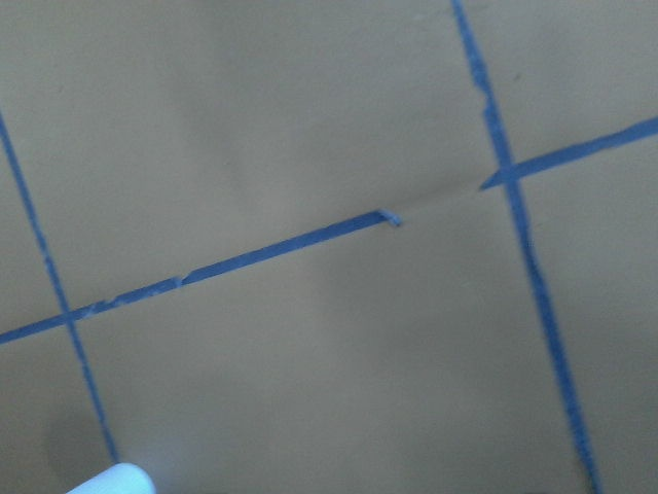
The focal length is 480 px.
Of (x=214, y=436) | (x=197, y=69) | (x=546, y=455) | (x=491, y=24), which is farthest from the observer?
(x=214, y=436)

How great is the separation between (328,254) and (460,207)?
102 mm

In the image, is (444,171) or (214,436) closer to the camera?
(444,171)

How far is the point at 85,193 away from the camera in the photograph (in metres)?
0.41

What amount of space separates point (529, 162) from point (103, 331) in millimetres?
380

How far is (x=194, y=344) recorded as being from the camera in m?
0.40

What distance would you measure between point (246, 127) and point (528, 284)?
23.5 cm

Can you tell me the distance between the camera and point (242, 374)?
0.40 m

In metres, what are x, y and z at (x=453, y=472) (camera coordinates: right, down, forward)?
(0.092, 0.170, 0.355)

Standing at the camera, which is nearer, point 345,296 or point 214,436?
point 345,296

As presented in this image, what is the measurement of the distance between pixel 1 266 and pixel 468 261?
428 millimetres

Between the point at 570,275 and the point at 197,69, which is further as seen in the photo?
the point at 197,69

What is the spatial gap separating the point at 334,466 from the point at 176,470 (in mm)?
151

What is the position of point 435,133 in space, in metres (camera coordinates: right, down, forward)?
(0.072, -0.077, 0.327)

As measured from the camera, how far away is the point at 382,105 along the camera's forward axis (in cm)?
33.4

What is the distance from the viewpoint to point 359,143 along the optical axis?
342 millimetres

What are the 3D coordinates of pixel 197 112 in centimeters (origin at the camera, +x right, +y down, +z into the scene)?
(-10.4, -10.4, 37.4)

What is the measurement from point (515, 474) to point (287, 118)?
0.31 m

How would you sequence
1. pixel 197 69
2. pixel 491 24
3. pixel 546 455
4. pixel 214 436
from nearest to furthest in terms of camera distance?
pixel 491 24 → pixel 546 455 → pixel 197 69 → pixel 214 436

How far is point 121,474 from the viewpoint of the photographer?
421 mm

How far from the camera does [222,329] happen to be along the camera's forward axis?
0.40 metres

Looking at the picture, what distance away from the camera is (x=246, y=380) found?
1.297ft

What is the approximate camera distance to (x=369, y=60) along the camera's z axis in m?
0.33
